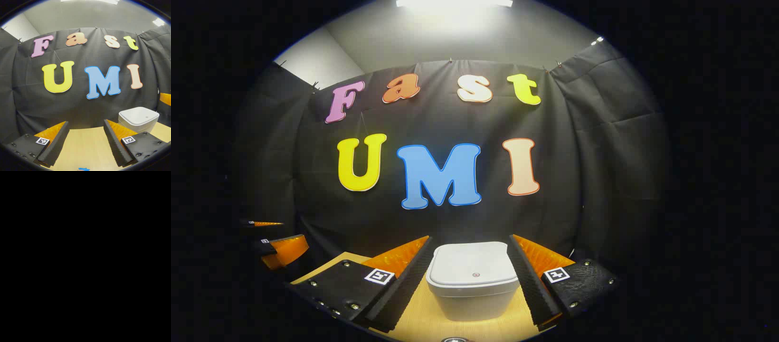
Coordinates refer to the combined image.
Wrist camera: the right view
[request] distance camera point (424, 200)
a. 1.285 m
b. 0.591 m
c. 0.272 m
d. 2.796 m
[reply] b
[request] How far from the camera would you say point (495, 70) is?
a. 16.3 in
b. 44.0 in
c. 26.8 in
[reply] c
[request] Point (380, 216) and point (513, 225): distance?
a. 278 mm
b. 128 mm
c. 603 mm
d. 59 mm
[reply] c
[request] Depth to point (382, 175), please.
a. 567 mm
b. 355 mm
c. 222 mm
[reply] a
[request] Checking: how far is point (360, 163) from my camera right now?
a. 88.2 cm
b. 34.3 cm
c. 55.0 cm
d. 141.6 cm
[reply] c
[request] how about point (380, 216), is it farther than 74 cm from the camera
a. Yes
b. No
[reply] b
